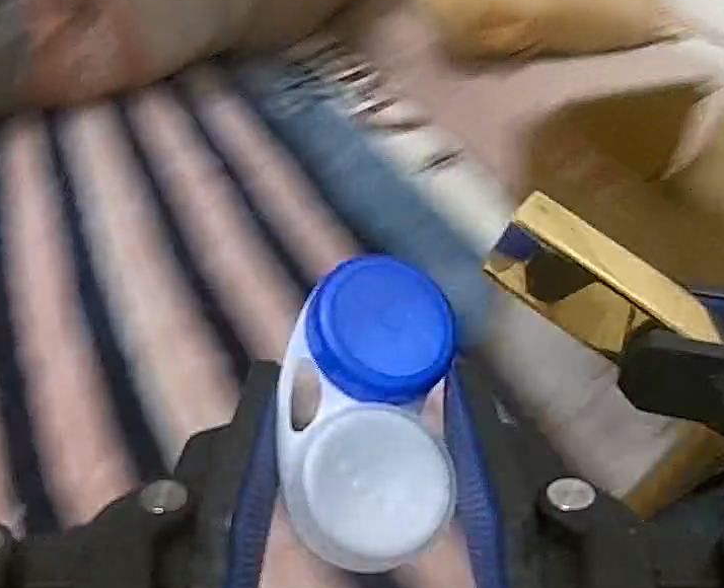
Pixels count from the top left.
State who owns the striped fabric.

The photo can't show who owns the striped fabric, so I can't tell.

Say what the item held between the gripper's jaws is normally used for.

Storing contact lenses

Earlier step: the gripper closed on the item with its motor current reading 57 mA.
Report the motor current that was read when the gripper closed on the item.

The motor current read 57 mA when the gripper closed on the item.

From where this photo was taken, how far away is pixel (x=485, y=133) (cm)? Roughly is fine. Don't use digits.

Fifty-four centimetres.

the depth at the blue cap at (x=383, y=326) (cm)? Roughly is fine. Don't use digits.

Twelve centimetres.

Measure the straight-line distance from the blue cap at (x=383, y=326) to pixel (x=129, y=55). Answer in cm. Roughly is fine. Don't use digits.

Fifty-four centimetres.

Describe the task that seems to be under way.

The gripper seems to be picking up or moving a contact lens case with one blue lid and one white lid.

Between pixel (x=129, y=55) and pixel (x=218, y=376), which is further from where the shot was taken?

Pixel (x=129, y=55).

